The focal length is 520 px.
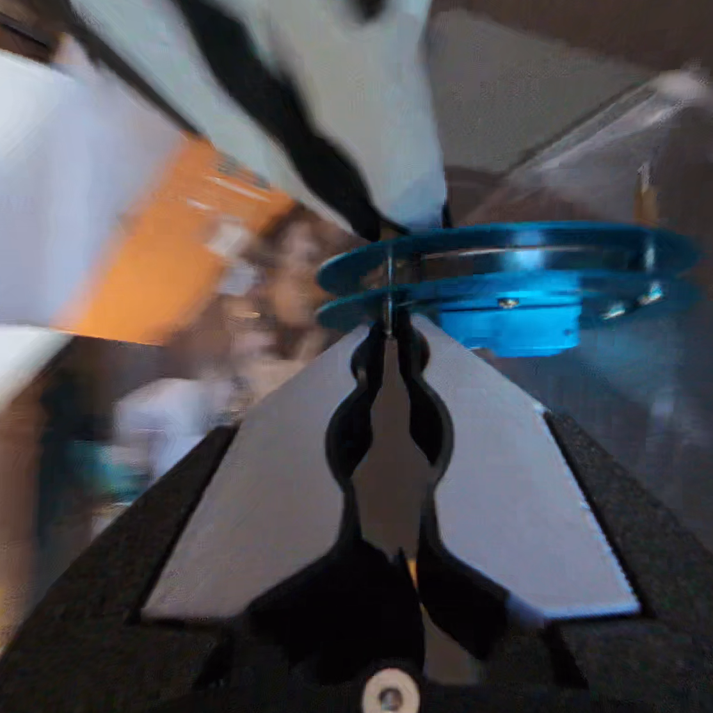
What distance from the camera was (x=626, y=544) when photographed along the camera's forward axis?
0.068 metres

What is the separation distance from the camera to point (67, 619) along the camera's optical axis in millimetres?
65

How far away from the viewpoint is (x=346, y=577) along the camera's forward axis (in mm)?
72

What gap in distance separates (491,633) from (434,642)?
0.202 m

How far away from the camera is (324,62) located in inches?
4.14

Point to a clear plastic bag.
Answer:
(649,165)

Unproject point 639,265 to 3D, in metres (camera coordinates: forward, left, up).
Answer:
(0.121, -0.070, 0.022)

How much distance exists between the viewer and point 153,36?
120mm

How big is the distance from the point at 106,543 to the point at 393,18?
4.02 inches

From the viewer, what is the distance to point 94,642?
0.062 m

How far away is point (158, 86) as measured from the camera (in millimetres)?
132

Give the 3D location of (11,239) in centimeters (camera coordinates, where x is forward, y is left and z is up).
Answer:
(64.0, 39.3, 13.3)

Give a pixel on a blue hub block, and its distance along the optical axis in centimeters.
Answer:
[509,325], 14.4 centimeters

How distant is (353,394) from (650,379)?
0.138 m

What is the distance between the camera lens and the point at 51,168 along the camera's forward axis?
59.0 centimetres
